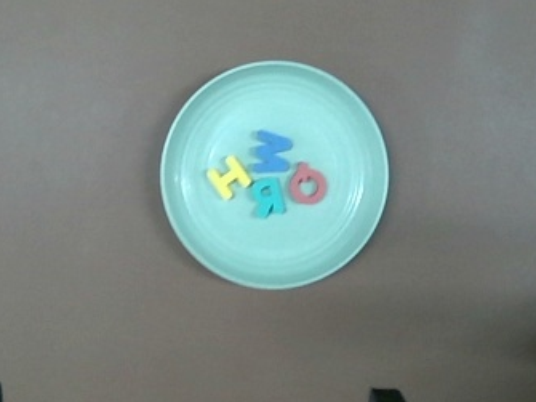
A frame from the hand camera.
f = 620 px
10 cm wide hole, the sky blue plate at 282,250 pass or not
no

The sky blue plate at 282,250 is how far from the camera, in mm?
Looks like 566 mm.

